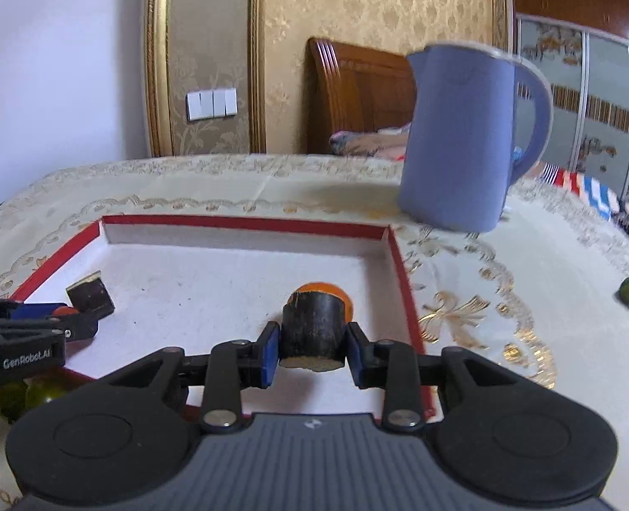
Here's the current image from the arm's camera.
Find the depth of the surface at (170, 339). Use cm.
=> 20.4 centimeters.
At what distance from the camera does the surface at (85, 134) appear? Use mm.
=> Looks like 749 millimeters.
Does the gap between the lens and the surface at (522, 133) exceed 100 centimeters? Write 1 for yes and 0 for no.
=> 1
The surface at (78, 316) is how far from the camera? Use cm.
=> I'd estimate 16.5 centimeters.
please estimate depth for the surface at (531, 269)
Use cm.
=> Maybe 28.9 centimeters.
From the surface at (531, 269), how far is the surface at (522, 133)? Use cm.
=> ~351.4 centimeters
